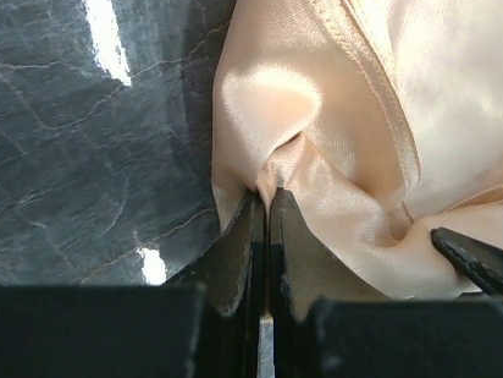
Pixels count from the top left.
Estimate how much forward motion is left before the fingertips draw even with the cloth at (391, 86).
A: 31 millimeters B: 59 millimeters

A

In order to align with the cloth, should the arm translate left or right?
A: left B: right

B

